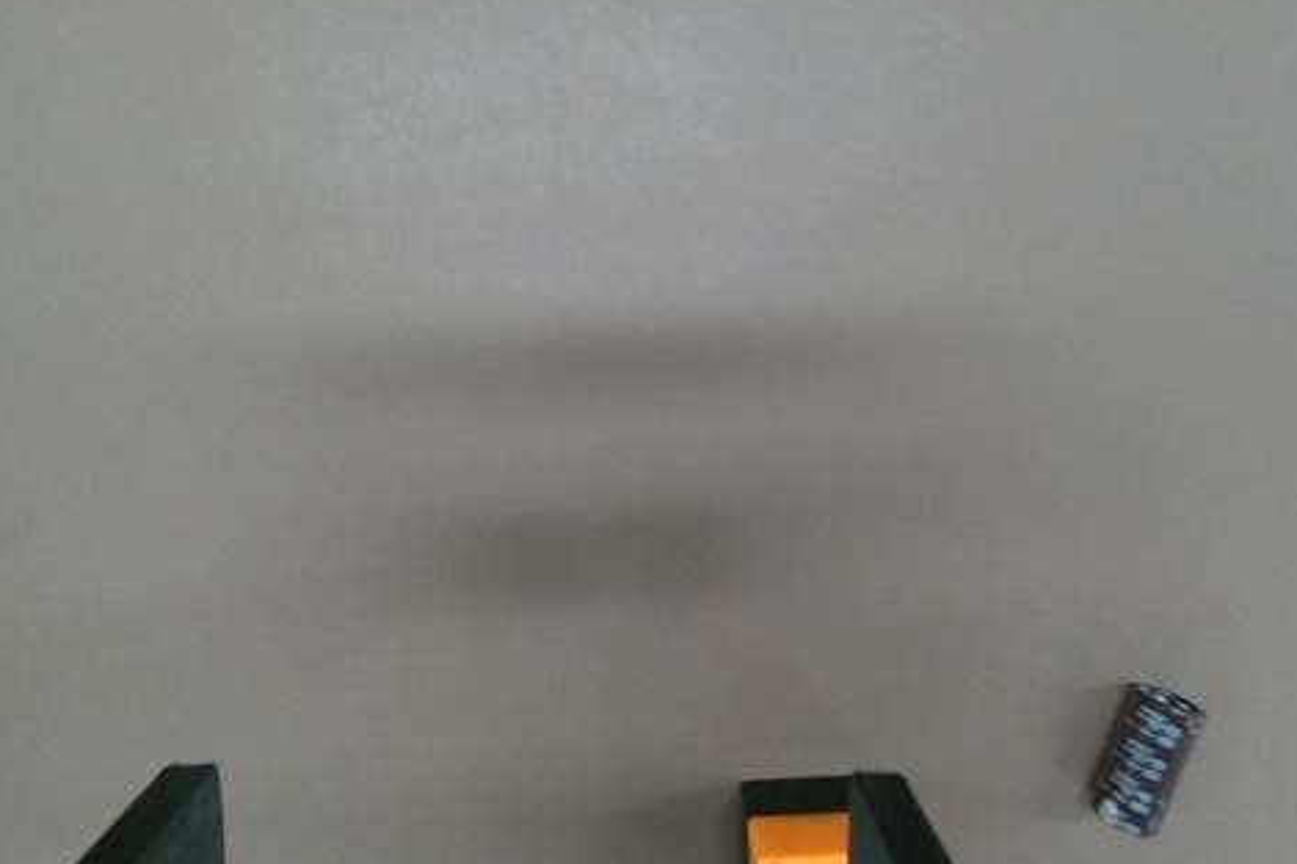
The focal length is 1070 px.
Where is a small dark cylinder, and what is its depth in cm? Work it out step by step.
Pixel: (1157, 724)
Edges: (1112, 827), (1170, 690)
Apparent size = sqrt((1170 - 1112)**2 + (827 - 690)**2) = 149 px
True size ~ 6.7 cm
Depth = focal length * true size / apparent size = 1070 * 6.7 / 149 = 48.1 cm
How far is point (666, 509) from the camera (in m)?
0.470
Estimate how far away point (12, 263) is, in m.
0.446
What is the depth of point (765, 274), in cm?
45.1
